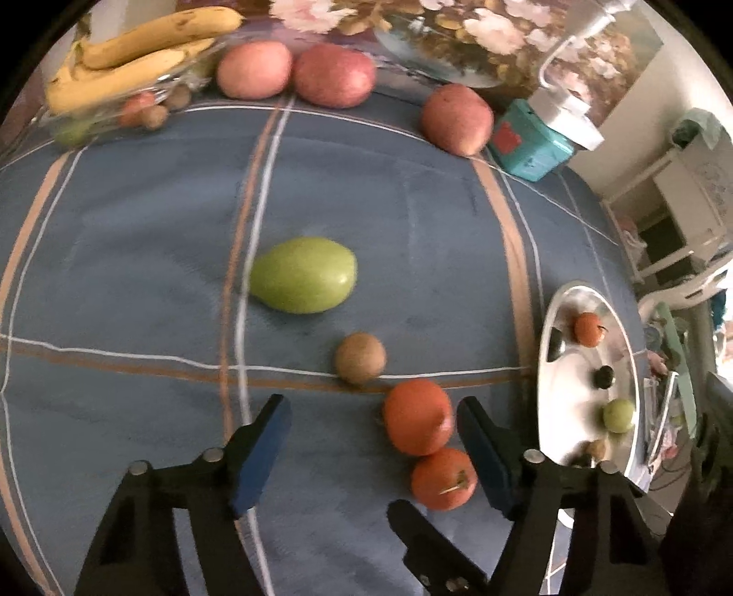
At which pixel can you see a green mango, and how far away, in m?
(303,273), 0.122 m

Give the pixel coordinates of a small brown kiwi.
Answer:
(360, 358)

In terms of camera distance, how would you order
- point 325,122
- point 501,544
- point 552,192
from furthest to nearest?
point 552,192, point 325,122, point 501,544

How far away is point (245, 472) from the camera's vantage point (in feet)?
0.211

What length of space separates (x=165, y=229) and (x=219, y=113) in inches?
4.94

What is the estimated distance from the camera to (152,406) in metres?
0.104

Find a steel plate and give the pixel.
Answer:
[549,330]

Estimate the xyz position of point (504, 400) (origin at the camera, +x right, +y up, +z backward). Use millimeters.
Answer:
(93, -54, -175)

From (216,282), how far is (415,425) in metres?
0.123

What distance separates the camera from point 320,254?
125mm

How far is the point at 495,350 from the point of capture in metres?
0.183

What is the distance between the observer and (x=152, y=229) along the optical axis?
0.411ft

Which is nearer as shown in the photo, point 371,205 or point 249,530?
point 249,530

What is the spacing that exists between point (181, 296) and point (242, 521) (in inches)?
4.68

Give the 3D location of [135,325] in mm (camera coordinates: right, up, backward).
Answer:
(-124, -2, -110)

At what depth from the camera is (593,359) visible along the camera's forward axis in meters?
0.236

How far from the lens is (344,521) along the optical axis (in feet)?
0.393

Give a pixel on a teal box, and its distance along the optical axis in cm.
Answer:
(526,142), 23.4 cm

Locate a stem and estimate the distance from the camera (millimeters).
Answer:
[461, 482], 119 millimeters

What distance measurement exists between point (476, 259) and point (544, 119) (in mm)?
202

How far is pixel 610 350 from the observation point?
0.237 meters

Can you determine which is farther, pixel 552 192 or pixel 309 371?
pixel 552 192
